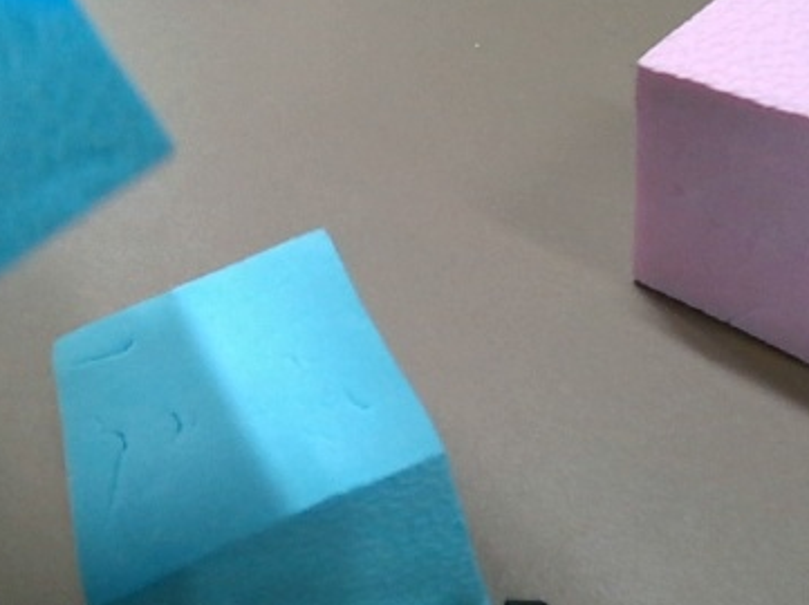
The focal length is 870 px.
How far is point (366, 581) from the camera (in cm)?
15.1
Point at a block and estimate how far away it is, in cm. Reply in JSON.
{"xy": [274, 545], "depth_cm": 13.6}
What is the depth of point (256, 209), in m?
0.29
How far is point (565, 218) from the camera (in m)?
0.25
